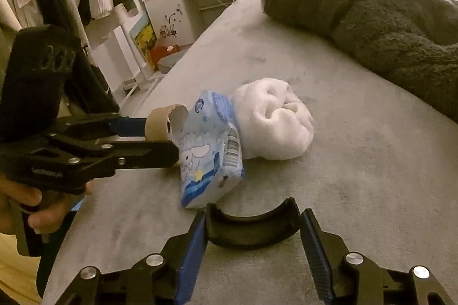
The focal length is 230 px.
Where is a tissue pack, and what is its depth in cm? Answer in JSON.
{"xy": [209, 156], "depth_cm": 15.1}
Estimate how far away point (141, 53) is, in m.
1.33
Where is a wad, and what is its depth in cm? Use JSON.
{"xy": [274, 122], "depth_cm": 13.9}
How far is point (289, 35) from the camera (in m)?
0.35
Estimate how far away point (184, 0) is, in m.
1.32
